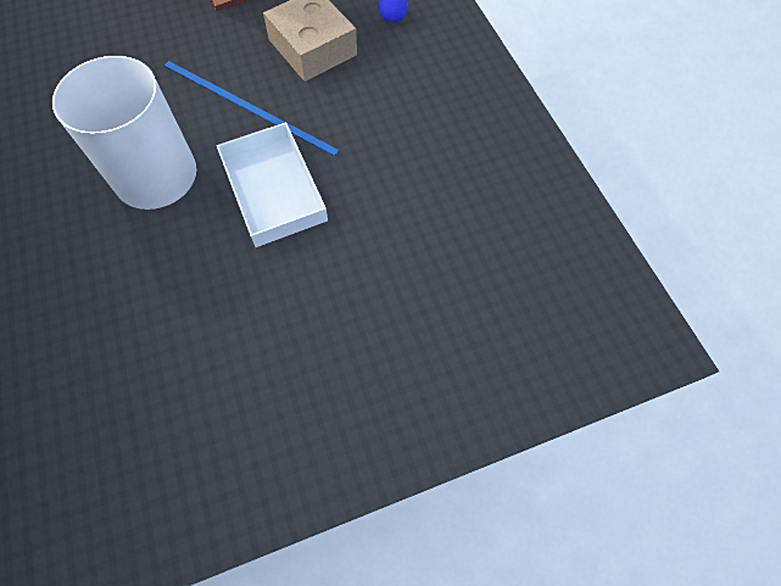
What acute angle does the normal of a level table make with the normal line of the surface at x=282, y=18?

about 0 deg

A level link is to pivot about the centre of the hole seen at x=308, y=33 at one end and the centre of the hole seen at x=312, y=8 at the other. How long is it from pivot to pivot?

about 50 millimeters

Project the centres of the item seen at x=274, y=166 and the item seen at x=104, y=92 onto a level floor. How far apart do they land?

about 156 millimeters

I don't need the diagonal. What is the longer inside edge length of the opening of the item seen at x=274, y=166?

about 138 millimeters

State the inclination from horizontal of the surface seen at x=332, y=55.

about 90 deg

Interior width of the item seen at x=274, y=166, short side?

about 89 millimeters

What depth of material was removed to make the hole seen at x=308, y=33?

about 4 millimeters

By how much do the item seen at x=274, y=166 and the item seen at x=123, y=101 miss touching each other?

about 34 millimeters

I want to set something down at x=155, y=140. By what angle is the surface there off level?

about 90 deg

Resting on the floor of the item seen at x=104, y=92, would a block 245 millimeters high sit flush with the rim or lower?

no

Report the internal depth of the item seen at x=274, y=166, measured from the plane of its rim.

about 26 millimeters

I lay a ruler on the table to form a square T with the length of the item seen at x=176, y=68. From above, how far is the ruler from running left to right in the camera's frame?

about 62 deg

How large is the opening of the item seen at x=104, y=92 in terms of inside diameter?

about 103 millimeters

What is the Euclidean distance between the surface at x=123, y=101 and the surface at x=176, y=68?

about 154 millimeters

